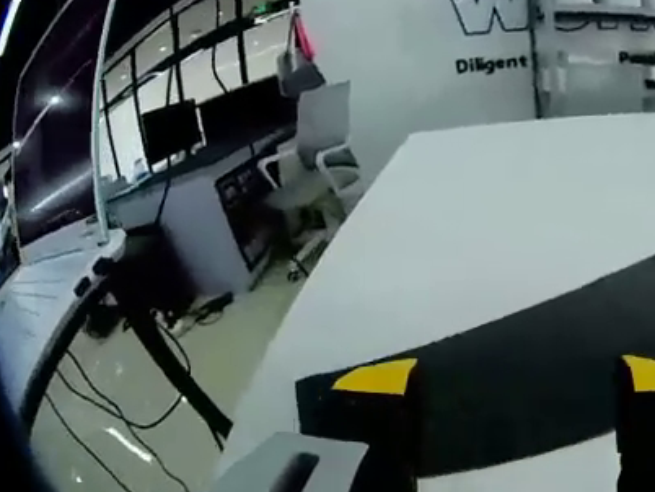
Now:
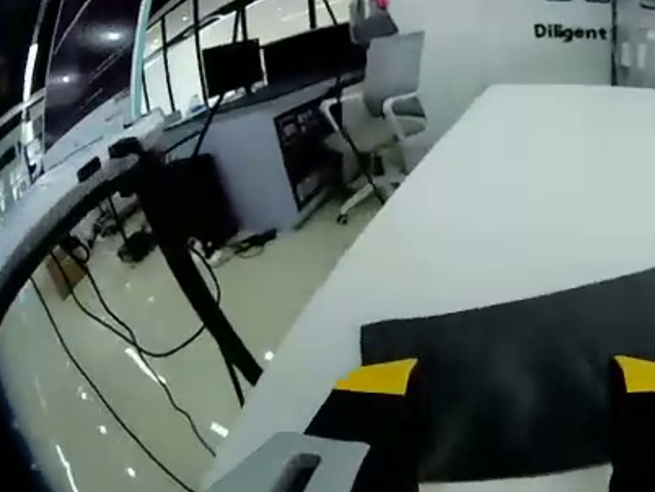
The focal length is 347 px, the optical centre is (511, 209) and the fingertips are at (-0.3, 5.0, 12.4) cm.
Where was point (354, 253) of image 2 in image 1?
[303, 297]
